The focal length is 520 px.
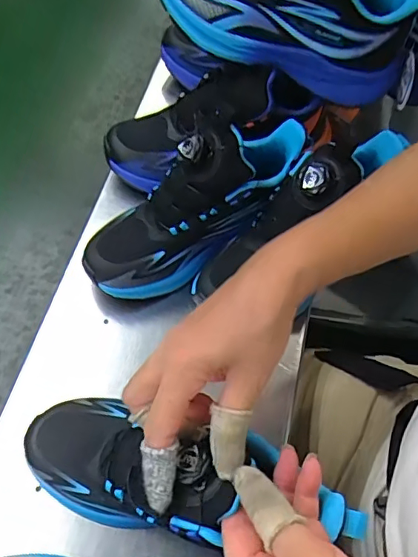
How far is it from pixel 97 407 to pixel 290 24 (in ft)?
1.130

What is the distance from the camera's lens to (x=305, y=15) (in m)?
0.426

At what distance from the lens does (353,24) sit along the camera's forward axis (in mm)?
416

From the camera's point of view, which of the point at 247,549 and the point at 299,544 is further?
the point at 247,549

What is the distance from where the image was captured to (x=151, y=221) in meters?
0.457

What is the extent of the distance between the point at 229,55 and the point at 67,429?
0.343 metres

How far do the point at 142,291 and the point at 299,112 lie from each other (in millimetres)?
232

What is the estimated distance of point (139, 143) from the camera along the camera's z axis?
528mm

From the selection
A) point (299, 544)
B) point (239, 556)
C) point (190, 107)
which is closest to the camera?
point (299, 544)

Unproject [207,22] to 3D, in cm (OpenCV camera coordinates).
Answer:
(-0.1, -21.8, 45.1)

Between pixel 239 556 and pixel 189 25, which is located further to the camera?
pixel 189 25

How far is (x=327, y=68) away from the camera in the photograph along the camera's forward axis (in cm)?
45.2

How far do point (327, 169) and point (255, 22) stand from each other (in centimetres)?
14.1

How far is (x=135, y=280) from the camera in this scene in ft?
1.500

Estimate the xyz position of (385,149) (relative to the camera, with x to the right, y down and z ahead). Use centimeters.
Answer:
(16.3, -11.9, 47.8)

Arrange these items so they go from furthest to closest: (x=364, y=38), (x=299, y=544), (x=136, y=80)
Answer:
(x=136, y=80), (x=364, y=38), (x=299, y=544)

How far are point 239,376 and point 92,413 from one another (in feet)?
0.474

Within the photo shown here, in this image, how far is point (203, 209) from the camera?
442 mm

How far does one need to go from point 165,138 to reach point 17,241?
0.185 m

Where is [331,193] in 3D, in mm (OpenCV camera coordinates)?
(100, -68, 418)

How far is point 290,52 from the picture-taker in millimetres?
450

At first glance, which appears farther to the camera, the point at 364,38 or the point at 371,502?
the point at 364,38

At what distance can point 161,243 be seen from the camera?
1.490ft
